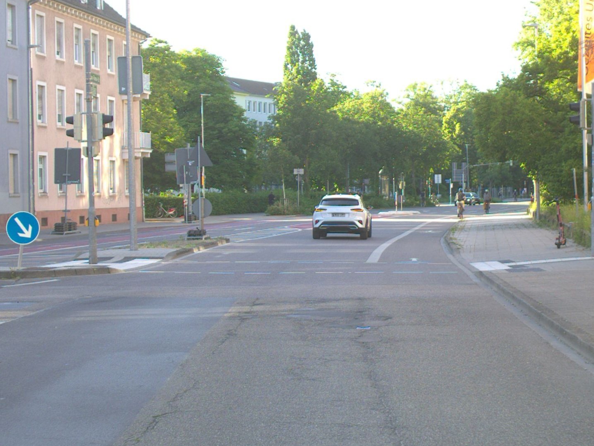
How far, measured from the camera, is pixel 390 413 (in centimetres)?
1005

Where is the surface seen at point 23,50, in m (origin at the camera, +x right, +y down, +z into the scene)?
(-12.52, -7.85, 65.09)

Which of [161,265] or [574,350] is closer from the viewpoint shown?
[574,350]

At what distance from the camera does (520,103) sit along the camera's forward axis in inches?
2053

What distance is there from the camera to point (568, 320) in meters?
15.6

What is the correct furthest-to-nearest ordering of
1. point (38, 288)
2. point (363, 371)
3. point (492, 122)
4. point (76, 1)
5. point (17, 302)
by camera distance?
point (76, 1), point (492, 122), point (38, 288), point (17, 302), point (363, 371)

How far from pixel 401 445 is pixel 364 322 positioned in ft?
26.7

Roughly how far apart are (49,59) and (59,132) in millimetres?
3624

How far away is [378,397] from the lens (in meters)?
10.8

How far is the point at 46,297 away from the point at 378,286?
5320 mm

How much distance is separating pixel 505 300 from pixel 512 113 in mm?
32864

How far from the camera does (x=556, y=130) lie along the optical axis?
172 ft

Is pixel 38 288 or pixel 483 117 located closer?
pixel 38 288

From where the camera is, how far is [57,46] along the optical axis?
229 feet

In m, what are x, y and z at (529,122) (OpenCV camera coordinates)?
(8.56, -3.68, 52.14)

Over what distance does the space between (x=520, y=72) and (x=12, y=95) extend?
22.6 metres

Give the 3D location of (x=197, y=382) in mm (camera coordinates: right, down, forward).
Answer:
(-805, 1278, 11452)

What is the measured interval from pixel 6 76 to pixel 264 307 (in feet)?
152

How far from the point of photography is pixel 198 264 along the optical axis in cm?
2897

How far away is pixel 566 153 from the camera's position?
52.1 meters

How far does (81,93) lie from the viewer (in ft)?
240

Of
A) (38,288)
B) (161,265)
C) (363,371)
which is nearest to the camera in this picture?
(363,371)

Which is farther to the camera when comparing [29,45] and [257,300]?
[29,45]
